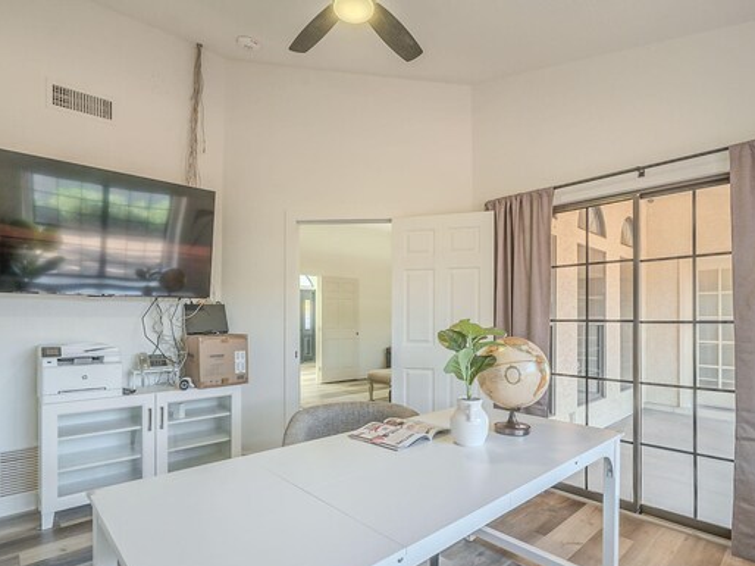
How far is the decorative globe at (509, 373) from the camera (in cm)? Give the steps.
Endpoints: (513, 336), (513, 410)
Physical size ≈ 28.7 cm
Size in the image = 410 - 336 = 74 px
Focal length ≈ 430 px
Distance from the camera = focal length · physical size / size in the image = 430 · 28.7 / 74 = 166.8 cm
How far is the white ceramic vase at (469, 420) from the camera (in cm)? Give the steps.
Endpoints: (470, 398), (470, 447)
Physical size ≈ 18.5 cm
Size in the image = 447 - 398 = 49 px
Distance from the camera = focal length · physical size / size in the image = 430 · 18.5 / 49 = 162.3 cm
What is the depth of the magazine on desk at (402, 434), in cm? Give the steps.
Endpoints: (349, 432), (440, 432)
Physical size ≈ 35.8 cm
Size in the image = 440 - 349 = 91 px
Distance from the camera = focal length · physical size / size in the image = 430 · 35.8 / 91 = 169.2 cm
